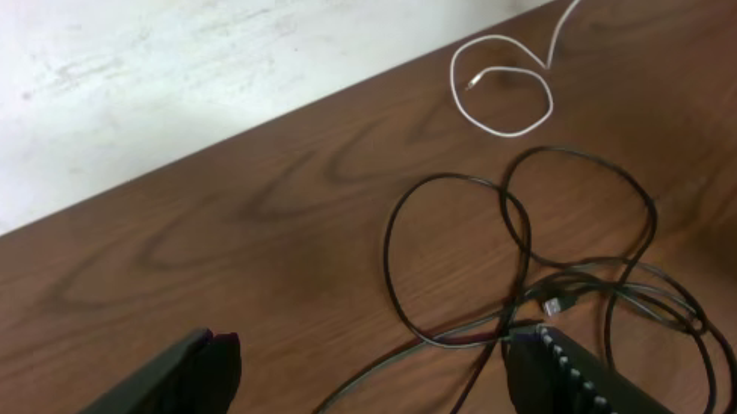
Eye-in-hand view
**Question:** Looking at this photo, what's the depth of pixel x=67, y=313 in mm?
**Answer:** 458 millimeters

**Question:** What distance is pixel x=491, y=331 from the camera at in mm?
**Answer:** 432 millimeters

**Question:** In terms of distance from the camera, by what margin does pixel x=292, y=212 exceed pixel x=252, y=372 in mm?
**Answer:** 79 millimeters

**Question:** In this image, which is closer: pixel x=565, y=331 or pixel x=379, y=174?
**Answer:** pixel x=565, y=331

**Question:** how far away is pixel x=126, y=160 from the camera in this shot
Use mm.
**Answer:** 510 millimeters

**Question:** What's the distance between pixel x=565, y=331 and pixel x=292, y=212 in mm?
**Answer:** 279 millimeters

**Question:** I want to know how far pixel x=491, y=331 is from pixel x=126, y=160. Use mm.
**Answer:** 399 millimeters

